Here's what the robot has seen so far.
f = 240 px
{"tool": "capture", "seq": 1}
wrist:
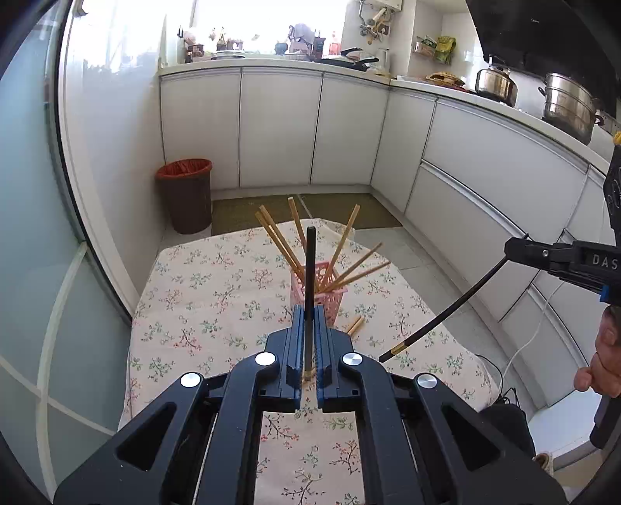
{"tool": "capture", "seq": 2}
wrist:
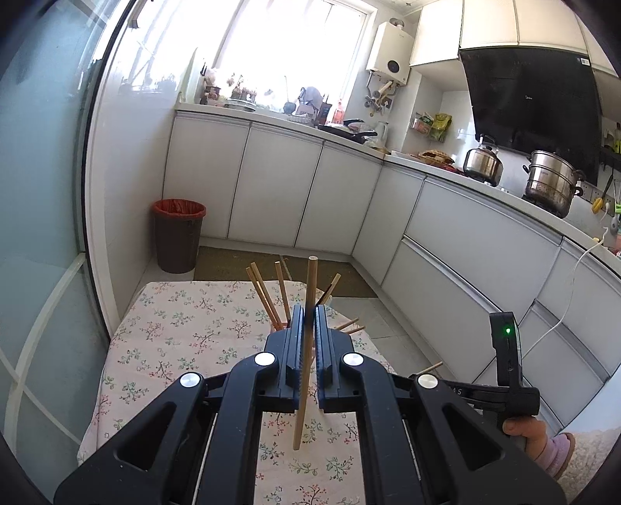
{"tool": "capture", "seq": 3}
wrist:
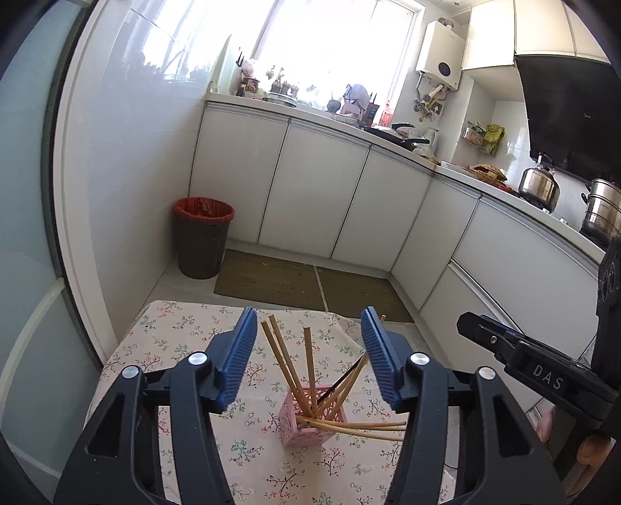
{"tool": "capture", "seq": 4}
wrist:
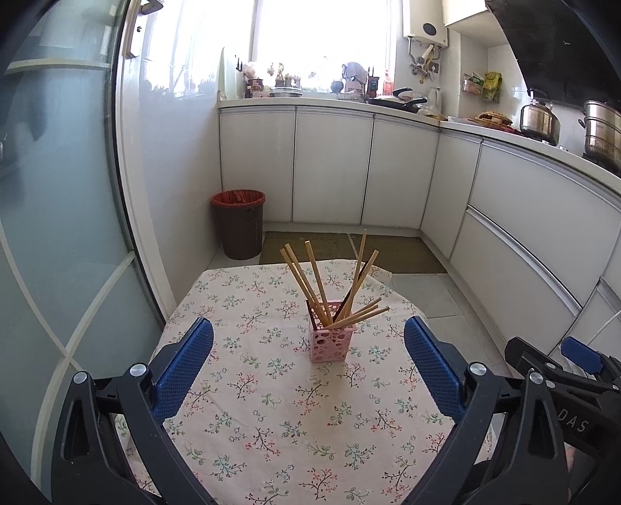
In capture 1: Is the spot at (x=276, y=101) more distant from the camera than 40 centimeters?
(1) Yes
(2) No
1
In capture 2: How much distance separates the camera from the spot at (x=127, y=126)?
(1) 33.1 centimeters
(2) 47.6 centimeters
2
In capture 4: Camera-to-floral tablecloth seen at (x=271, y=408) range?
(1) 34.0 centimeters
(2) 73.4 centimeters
1
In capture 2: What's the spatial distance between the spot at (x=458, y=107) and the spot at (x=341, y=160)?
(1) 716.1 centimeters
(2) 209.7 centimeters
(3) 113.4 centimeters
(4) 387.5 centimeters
3
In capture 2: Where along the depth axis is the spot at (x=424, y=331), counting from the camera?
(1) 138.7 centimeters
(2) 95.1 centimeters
2
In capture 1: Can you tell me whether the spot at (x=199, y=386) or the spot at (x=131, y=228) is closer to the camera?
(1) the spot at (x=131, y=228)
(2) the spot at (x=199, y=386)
2
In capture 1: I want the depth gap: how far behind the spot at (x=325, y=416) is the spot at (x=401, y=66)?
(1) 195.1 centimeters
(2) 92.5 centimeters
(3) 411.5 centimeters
2
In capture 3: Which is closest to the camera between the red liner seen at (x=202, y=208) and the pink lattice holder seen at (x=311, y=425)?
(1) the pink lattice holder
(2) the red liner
1
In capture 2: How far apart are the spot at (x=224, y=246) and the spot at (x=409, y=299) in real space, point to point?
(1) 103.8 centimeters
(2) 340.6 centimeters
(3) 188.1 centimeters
1
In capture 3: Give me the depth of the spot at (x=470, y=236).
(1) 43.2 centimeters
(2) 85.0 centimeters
2
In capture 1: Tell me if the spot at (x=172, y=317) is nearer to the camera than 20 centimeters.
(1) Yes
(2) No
2
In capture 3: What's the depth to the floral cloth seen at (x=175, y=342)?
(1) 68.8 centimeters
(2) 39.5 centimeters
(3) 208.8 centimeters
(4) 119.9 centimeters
2
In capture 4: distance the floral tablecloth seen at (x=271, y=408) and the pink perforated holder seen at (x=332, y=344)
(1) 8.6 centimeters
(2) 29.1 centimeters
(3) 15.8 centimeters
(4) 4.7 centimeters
3
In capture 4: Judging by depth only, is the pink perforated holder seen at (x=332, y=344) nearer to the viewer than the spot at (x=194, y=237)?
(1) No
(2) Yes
2
